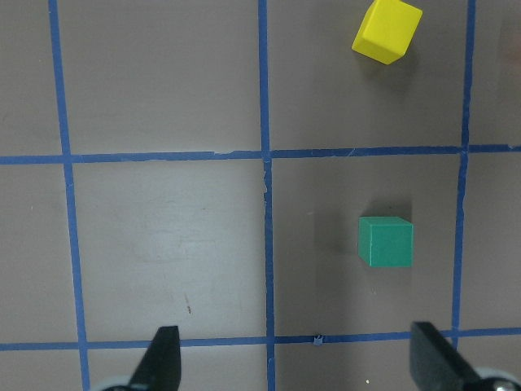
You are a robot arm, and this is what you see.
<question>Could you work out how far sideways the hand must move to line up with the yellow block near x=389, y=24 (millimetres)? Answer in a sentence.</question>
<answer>Taken left-right from the claw, the yellow block near x=389, y=24 is located 118 millimetres to the right.</answer>
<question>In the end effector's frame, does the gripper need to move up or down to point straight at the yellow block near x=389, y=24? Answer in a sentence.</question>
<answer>In gripper coordinates, the vertical direction toward the yellow block near x=389, y=24 is up.</answer>
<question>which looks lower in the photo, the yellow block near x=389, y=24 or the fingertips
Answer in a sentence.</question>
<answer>The fingertips are lower in the photo.</answer>
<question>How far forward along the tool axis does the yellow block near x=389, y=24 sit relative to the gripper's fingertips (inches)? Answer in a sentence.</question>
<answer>Moving straight along its axis, the tool tip reaches the level of the yellow block near x=389, y=24 after 9.8 inches.</answer>
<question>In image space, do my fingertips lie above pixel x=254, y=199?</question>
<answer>No.</answer>
